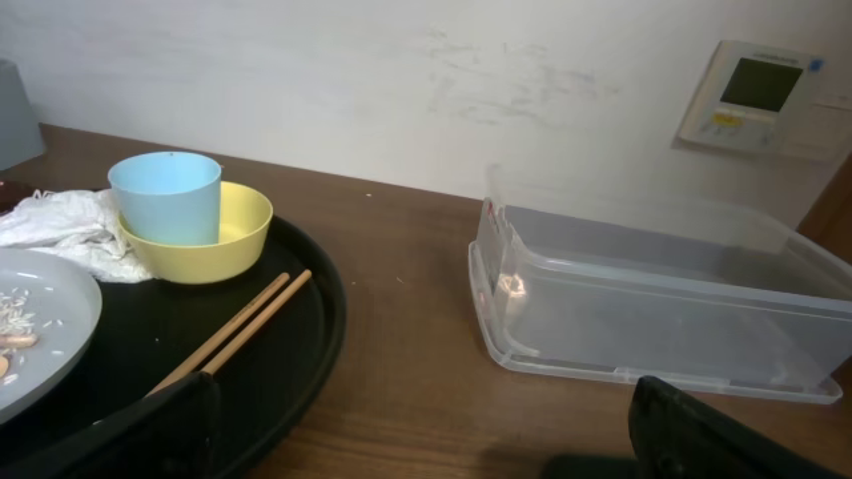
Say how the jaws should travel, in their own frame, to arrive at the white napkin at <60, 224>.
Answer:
29.0 centimeters left, 6.0 centimeters down and 24.1 centimeters forward
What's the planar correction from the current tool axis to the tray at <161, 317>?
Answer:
19.7 centimeters left and 11.7 centimeters down
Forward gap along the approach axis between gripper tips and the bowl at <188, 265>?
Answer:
22.5 centimeters
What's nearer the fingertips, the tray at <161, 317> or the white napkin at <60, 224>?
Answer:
the tray
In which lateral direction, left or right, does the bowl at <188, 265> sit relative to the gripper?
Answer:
left
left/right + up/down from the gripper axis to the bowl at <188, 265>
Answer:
18.5 centimeters left and 8.8 centimeters down
